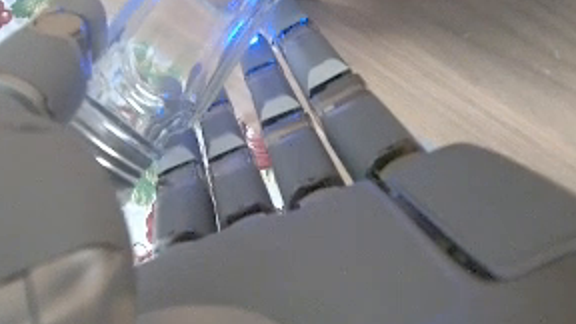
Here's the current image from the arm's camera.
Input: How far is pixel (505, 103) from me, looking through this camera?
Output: 15.5 cm
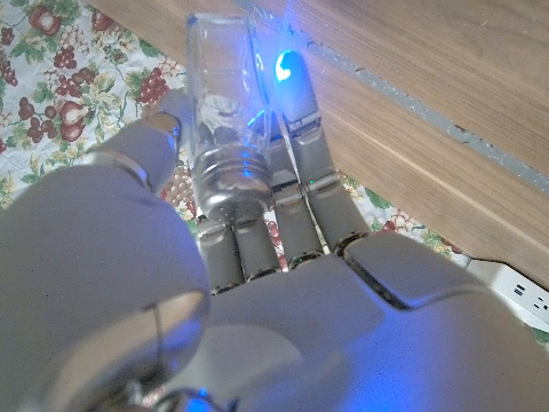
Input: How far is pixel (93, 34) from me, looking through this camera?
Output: 58.6 cm
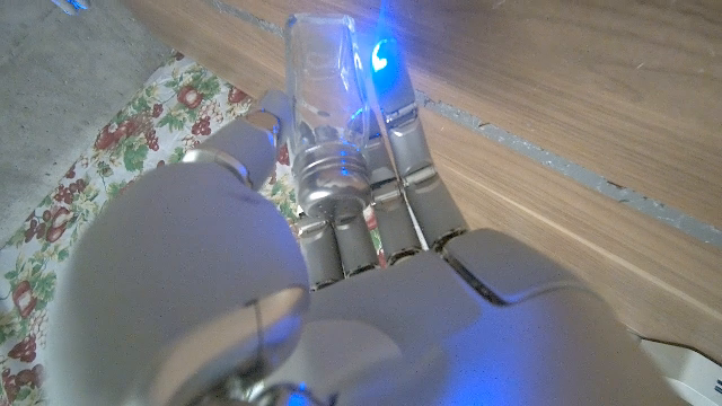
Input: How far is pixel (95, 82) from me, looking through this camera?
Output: 71.4 cm
